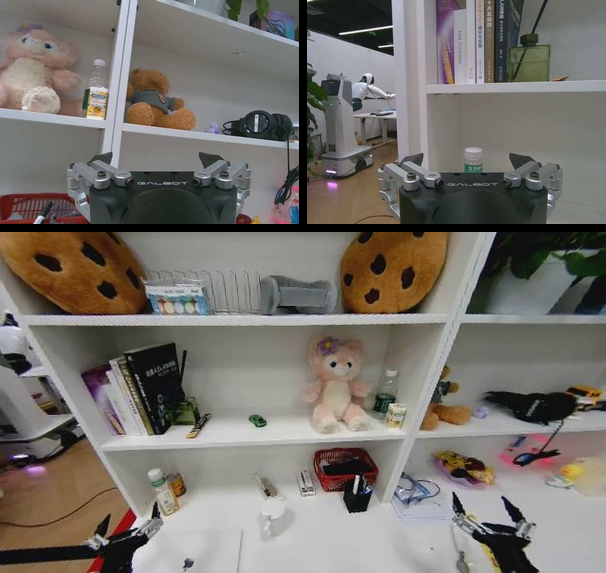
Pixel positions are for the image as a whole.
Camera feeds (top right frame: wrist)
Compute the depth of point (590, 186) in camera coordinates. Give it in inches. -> 20.4 in
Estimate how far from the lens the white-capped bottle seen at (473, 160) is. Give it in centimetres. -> 39.3 cm
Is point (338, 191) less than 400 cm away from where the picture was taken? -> yep
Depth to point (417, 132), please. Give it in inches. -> 27.3 in
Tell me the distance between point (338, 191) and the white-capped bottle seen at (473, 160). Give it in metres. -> 2.247 m
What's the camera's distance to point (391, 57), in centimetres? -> 474.1 cm
